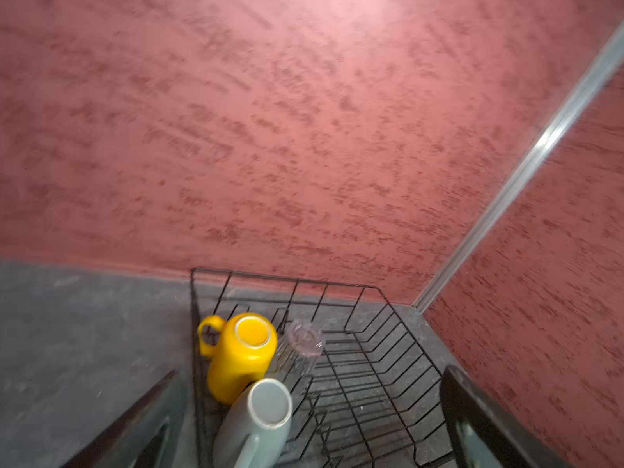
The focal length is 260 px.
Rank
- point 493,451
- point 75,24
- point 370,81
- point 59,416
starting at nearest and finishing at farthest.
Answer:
point 493,451 → point 59,416 → point 75,24 → point 370,81

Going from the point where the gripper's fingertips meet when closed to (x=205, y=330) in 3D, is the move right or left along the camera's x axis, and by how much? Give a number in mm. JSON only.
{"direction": "left", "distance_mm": 171}

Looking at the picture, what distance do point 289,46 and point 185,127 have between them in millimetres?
207

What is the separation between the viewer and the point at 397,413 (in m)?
0.534

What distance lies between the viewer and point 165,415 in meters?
0.081

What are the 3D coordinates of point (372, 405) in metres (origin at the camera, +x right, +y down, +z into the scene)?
(0.121, 0.320, 0.525)

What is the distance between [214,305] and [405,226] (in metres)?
0.529

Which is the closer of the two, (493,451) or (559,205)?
(493,451)

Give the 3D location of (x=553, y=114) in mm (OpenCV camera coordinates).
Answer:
(672, -313, 723)

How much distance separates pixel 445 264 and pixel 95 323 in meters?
0.961

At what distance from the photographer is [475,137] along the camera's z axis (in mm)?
658

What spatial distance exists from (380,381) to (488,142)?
0.622 meters

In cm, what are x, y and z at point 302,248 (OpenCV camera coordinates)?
(-2.5, 3.3, 65.6)

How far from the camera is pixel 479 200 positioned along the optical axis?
80.9 centimetres

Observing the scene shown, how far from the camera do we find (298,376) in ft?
1.351

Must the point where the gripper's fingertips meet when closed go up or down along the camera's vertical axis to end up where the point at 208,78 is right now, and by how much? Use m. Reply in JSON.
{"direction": "up", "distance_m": 0.275}

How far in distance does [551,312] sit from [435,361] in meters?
0.323

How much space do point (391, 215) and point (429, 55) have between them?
0.339 meters

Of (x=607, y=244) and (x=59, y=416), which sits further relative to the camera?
(x=607, y=244)

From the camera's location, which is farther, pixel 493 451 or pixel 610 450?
pixel 610 450

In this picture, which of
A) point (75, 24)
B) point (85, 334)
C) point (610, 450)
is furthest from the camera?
point (610, 450)

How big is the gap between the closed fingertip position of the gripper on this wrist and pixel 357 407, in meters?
0.495

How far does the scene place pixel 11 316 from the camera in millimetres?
363

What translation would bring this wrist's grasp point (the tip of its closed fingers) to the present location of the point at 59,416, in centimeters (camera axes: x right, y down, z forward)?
(-29.4, 14.9, 21.1)

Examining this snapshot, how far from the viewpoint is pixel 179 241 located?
0.535 metres

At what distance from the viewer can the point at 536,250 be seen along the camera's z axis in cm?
74.2

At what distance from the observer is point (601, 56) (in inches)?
26.10
